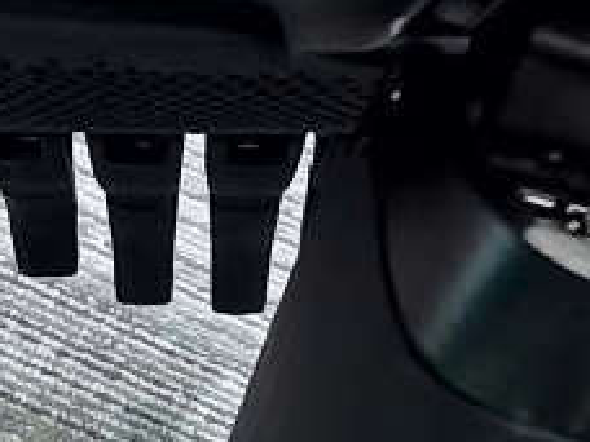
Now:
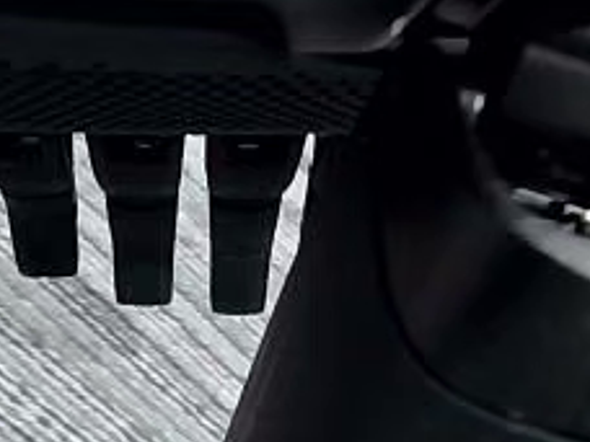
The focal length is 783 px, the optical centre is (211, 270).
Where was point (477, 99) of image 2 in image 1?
on the gripper
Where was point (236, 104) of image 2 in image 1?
on the gripper
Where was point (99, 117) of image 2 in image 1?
on the gripper
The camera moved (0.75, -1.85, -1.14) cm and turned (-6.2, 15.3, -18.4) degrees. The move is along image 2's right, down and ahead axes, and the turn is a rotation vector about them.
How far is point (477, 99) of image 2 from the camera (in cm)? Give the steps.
Same point in image 1: it moves with the camera, so can't triangulate
Depth ≈ 6.5 cm
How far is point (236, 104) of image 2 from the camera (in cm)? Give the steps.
Same point in image 1: it moves with the camera, so can't triangulate
Depth ≈ 7.7 cm
